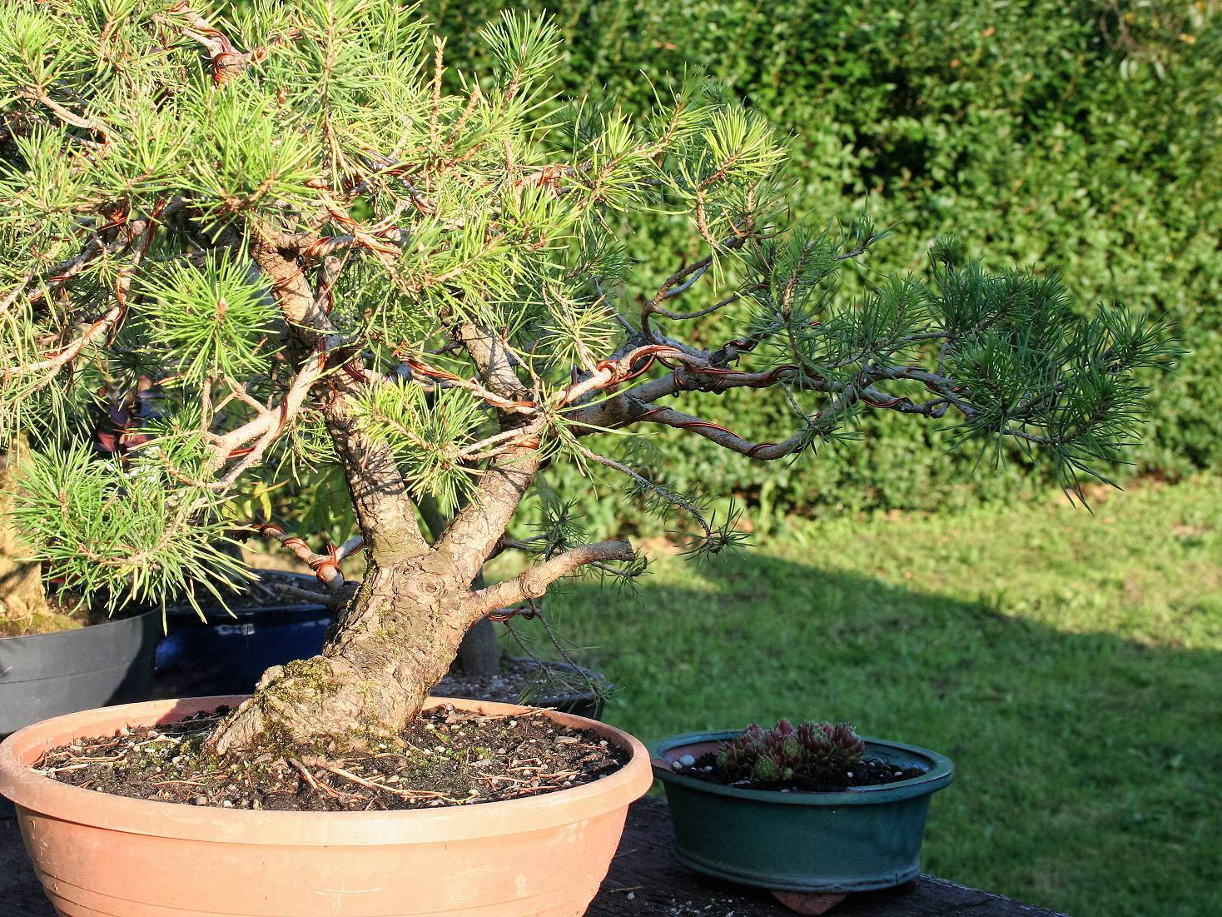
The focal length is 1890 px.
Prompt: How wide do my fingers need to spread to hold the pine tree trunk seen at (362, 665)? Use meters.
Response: 0.068m

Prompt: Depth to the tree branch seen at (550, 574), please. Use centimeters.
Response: 115.2cm

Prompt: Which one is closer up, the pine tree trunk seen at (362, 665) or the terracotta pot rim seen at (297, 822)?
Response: the terracotta pot rim

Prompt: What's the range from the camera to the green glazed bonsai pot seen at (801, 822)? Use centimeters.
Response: 116.8cm

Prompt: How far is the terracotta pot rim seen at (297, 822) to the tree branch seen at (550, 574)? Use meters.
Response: 0.262m

